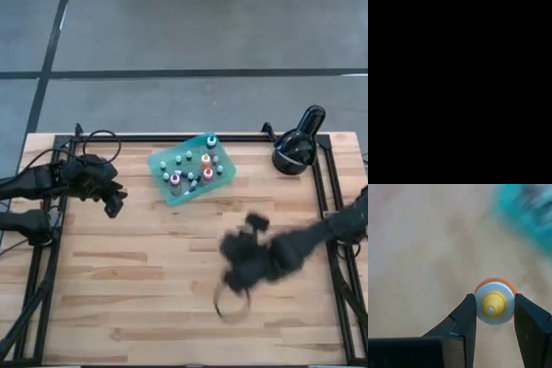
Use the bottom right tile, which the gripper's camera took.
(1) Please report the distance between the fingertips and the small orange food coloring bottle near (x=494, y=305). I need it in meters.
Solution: 0.015m
